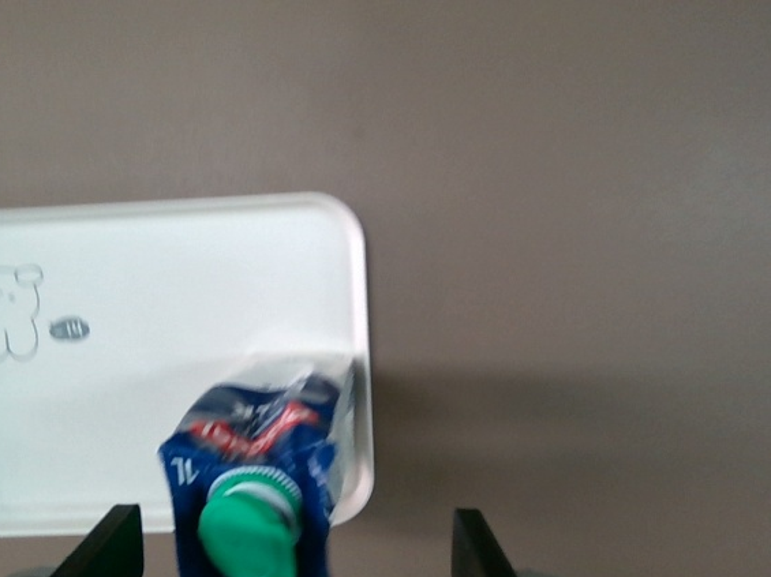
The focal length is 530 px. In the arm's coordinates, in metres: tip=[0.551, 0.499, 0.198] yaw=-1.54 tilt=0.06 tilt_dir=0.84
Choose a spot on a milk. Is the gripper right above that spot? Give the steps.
Milk: pixel (257, 524)
Going straight down, the gripper lands at: (305, 511)
Offset right in the picture ~ -0.014 m
Offset up in the picture ~ 0.000 m
Picture right, in the arm's axes = (cos(yaw), sin(yaw)) = (cos(-1.54), sin(-1.54)) = (0.031, -1.000)
Picture up, in the arm's axes = (-sin(yaw), cos(yaw)) = (1.000, 0.031)
Move = offset right * picture right + offset up * picture up = -0.014 * (0.031, -1.000) + 0.000 * (1.000, 0.031) = (0.000, 0.014) m
Goal = tip + move = (0.551, 0.499) + (0.000, 0.014) = (0.551, 0.513) m
Distance to move = sqrt(0.000**2 + 0.014**2) = 0.014 m
Lined up (within 0.02 m)? 0.014 < 0.02, so yes
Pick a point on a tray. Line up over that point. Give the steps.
Tray: pixel (131, 355)
Going straight down, the gripper lands at: (305, 511)
Offset right in the picture ~ -0.137 m
Offset up in the picture ~ 0.029 m
Picture right, in the arm's axes = (cos(yaw), sin(yaw)) = (cos(-1.54), sin(-1.54)) = (0.031, -1.000)
Picture up, in the arm's axes = (-sin(yaw), cos(yaw)) = (1.000, 0.031)
Move = offset right * picture right + offset up * picture up = -0.137 * (0.031, -1.000) + 0.029 * (1.000, 0.031) = (0.025, 0.138) m
Goal = tip + move = (0.551, 0.499) + (0.025, 0.138) = (0.576, 0.637) m
Distance to move = sqrt(0.025**2 + 0.138**2) = 0.140 m
Lined up already (within 0.02 m)? 0.140 >= 0.02, so no
